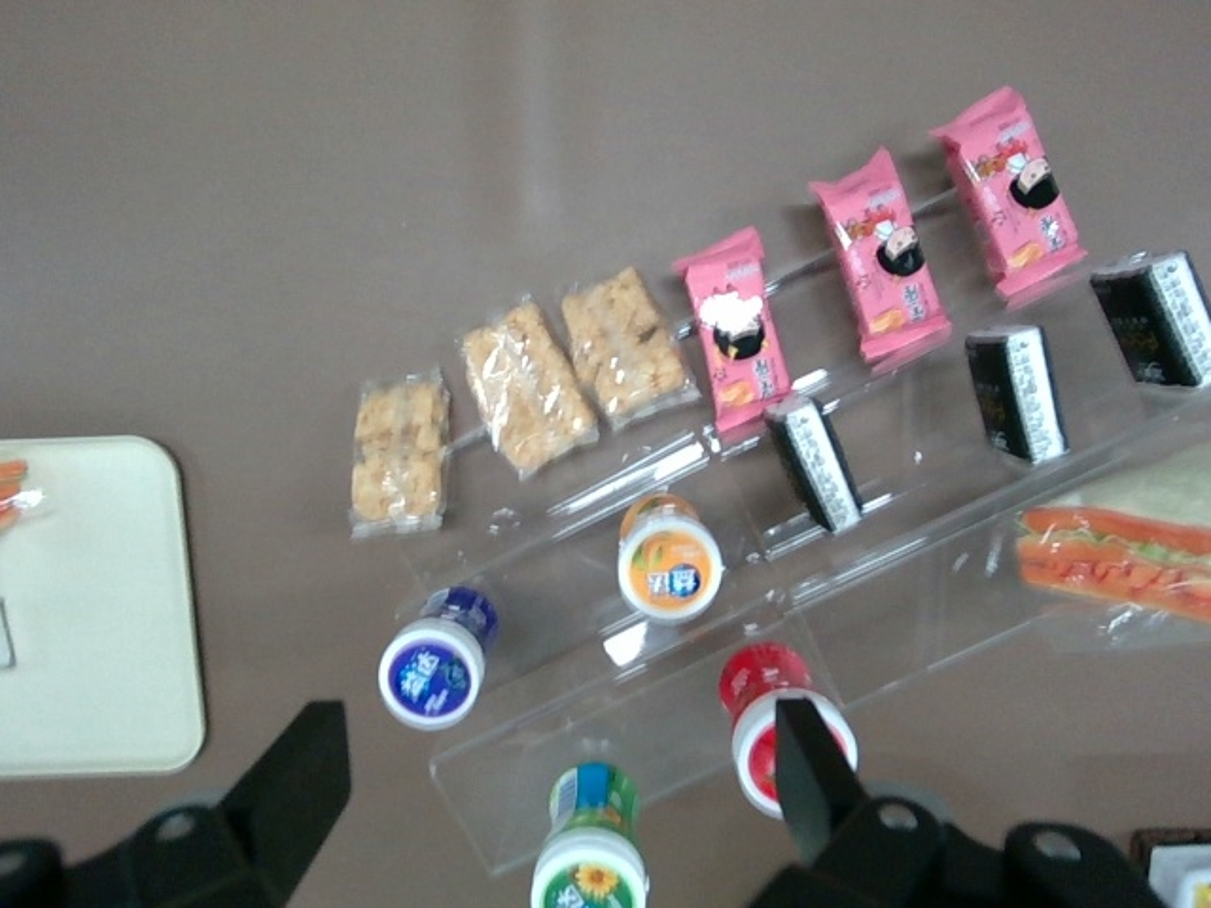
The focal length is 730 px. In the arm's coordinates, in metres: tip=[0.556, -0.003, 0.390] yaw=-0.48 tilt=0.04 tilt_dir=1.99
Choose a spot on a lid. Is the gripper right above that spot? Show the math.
Lid: at (430, 670)
Going straight down, the gripper lands at: (621, 471)
Error right in the picture ≈ -0.100 m
Error up in the picture ≈ -0.086 m
Picture right, in the arm's axes = (cos(yaw), sin(yaw)) = (cos(-0.48), sin(-0.48)) = (0.887, -0.462)
Picture up, in the arm's axes = (-sin(yaw), cos(yaw)) = (0.462, 0.887)
Move = error right · picture right + error up · picture up = -0.100 · (0.887, -0.462) + (-0.086) · (0.462, 0.887) = (-0.128, -0.030) m
New position = tip + move = (0.556, -0.003) + (-0.128, -0.030) = (0.428, -0.033) m
Length of the move = √((-0.128)² + (-0.030)²) = 0.131 m
Lined up (within 0.02 m)? 0.131 ≥ 0.02, so no
